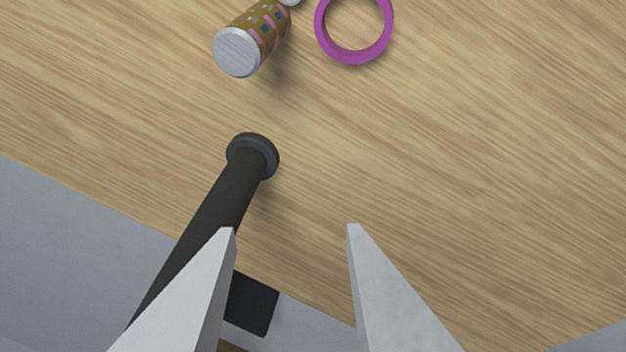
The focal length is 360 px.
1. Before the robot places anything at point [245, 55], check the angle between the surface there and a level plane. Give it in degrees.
0
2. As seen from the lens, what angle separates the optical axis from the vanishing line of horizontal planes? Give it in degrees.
50
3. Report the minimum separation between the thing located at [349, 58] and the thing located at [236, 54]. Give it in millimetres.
33
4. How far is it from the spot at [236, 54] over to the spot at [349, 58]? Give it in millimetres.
156
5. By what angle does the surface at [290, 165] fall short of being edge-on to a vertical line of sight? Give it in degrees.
90
